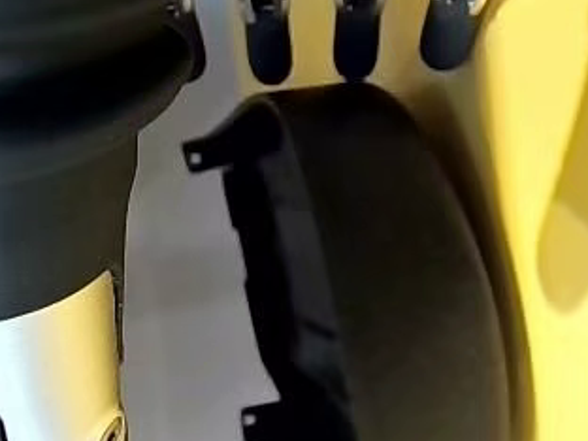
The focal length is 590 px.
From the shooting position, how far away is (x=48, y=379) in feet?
0.277

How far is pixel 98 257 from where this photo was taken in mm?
76

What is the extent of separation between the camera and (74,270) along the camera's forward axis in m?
0.074

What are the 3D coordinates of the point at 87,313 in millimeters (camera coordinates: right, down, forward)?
(-27, 12, 81)

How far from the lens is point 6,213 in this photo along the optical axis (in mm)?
63

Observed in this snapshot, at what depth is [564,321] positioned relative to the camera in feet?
0.431

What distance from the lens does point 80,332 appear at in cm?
8.2

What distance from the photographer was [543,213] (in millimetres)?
132

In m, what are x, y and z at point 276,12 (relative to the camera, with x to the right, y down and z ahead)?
(-0.005, -0.057, 0.159)

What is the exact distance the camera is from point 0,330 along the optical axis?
0.248 ft

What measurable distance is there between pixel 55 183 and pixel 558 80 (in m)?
0.105

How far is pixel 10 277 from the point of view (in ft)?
0.230

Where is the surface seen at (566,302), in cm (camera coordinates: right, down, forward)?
(6.0, 1.8, 13.0)
